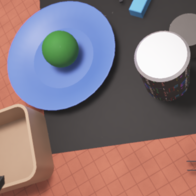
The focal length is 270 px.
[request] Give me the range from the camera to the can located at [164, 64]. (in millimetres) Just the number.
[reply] 357
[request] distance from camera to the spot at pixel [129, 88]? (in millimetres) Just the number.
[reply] 479
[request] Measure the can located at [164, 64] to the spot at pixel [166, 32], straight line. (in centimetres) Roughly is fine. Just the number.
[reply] 5
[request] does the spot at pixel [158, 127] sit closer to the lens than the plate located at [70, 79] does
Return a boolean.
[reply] True
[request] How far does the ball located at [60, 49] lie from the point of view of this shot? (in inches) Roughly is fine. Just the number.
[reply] 18
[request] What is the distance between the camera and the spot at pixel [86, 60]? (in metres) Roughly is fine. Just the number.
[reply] 0.52
